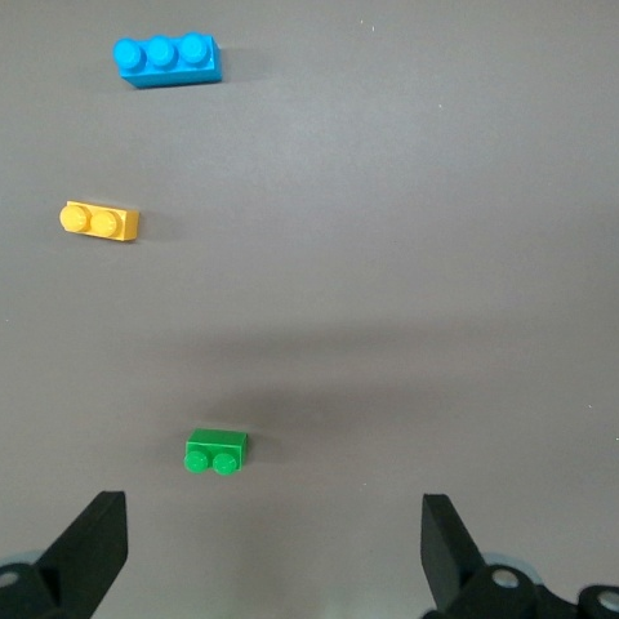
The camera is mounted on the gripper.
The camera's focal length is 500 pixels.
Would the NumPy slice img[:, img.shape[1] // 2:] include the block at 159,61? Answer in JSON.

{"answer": "no"}

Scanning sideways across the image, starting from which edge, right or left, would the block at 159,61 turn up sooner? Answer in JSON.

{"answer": "left"}

